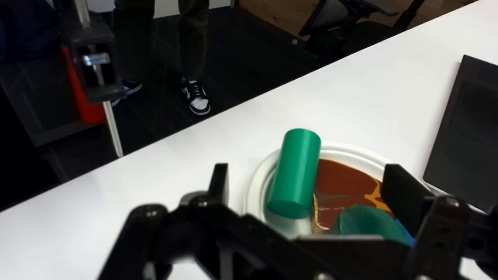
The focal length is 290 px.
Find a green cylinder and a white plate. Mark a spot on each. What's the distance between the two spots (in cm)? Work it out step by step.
Green cylinder: at (289, 201), depth ≈ 18.6 cm
White plate: at (346, 154), depth ≈ 24.9 cm
Offset in the image plane ≈ 6.5 cm
Depth offset = 24.9 - 18.6 = 6.3 cm
Straight-line distance = √(offset in the image plane² + depth offset²) = √(6.5² + 6.3²) = 9.1 cm
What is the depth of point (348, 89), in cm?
35.3
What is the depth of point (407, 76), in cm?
40.0
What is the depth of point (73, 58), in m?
0.161
